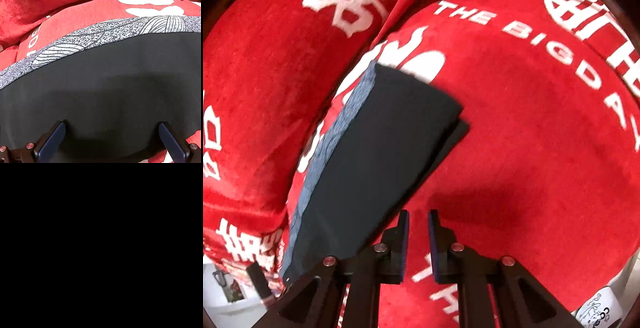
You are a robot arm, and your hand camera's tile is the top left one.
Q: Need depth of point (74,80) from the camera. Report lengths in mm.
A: 132
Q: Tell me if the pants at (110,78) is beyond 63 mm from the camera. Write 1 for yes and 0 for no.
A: 1
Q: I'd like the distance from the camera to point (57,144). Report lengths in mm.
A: 88
